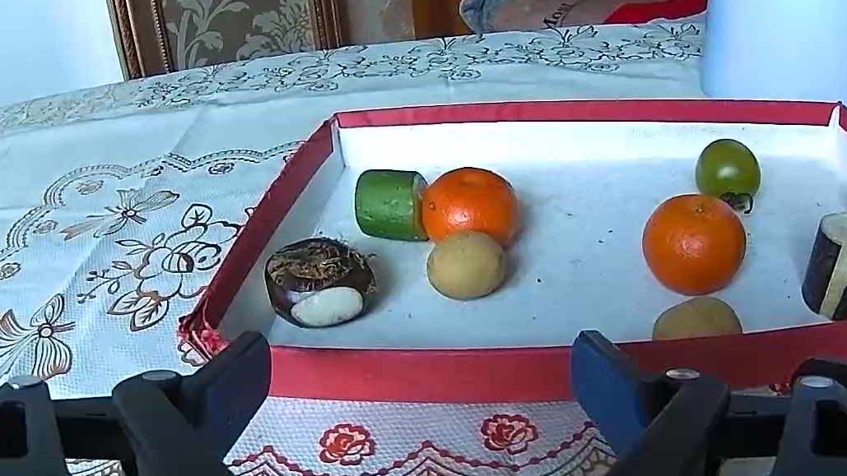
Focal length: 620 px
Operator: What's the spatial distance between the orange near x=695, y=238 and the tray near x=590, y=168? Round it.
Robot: 12 cm
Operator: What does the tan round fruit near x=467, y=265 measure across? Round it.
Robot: 3 cm
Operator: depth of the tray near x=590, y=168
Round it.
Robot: 34 cm
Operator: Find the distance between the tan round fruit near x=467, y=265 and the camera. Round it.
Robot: 24 cm
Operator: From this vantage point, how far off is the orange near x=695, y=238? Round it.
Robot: 22 cm
